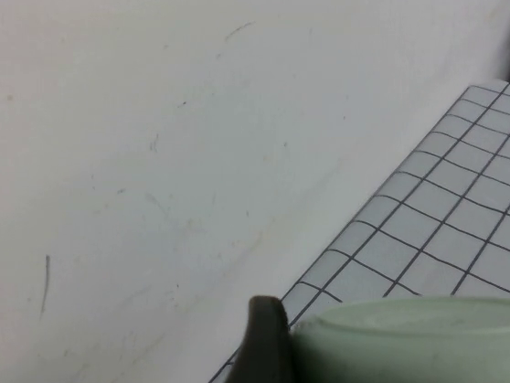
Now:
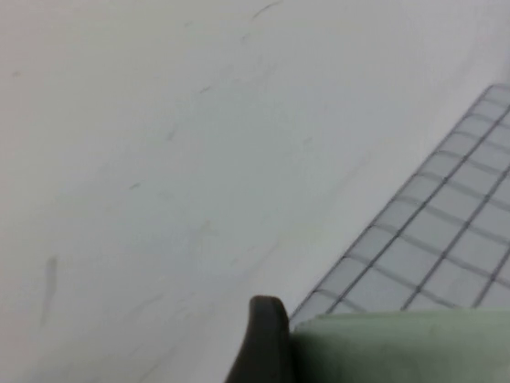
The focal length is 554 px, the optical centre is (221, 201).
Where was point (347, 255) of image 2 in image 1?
[330, 248]
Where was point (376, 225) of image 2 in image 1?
[357, 219]
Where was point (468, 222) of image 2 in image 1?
[444, 218]
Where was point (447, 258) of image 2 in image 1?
[424, 251]
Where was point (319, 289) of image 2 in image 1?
[303, 279]
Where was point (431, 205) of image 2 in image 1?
[410, 201]
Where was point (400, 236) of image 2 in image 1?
[381, 230]
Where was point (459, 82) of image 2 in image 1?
[437, 84]
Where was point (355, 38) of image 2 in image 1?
[338, 45]
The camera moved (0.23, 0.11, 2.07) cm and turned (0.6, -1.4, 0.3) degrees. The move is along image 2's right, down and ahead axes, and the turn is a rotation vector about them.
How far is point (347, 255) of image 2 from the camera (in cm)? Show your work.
Match in image 1: (330, 248)
Lens distortion: small
Without the rotation = (330, 248) rotated by (-0.6, 1.4, -0.3) degrees = (345, 253)
Disparity in x = 345 − 347 = -2 px, too small to triangulate
Depth ≈ 48.3 cm
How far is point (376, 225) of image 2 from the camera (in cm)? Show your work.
Match in image 1: (357, 219)
Lens distortion: small
Without the rotation = (357, 219) rotated by (-0.6, 1.4, -0.3) degrees = (372, 224)
Disparity in x = 372 − 376 = -4 px, too small to triangulate
Depth ≈ 51.7 cm
